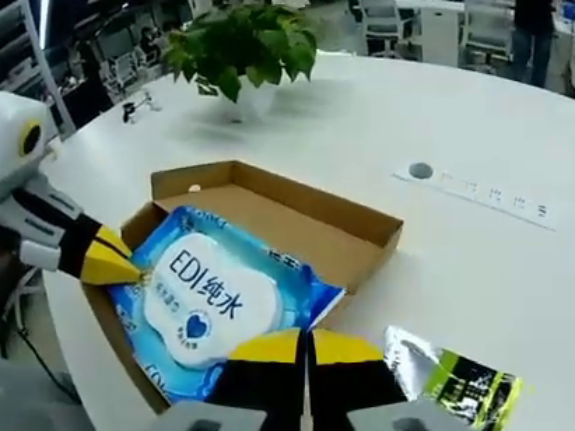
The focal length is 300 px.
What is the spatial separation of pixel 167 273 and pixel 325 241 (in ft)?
0.671

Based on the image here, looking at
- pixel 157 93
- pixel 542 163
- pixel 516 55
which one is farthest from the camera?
pixel 516 55

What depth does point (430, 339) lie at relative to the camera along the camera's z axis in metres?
0.255

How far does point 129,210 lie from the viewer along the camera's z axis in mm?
555

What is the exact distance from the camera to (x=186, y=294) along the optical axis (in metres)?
0.172

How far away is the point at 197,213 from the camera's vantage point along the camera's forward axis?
0.707ft

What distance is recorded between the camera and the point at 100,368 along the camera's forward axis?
11.93 inches

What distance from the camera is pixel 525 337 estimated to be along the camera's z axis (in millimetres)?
214

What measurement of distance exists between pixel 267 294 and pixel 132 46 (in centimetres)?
684.3

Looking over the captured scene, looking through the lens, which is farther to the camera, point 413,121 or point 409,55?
point 409,55

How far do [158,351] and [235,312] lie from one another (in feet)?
0.201

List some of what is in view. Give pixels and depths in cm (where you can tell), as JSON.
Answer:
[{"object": "box", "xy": [298, 206], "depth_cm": 40.8}, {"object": "pack", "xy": [204, 297], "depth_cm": 16.7}, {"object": "potted plant", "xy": [238, 46], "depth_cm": 54.5}, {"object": "round white table", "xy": [557, 276]}]

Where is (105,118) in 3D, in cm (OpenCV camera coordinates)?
(-96.5, -49.3, 127.5)

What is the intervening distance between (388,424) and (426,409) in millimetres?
10

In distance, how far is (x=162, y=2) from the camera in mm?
4759

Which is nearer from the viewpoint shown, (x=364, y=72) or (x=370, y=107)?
(x=370, y=107)

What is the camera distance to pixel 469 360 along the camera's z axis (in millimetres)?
225

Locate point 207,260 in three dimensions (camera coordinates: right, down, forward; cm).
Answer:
(-5.2, 3.0, 18.4)
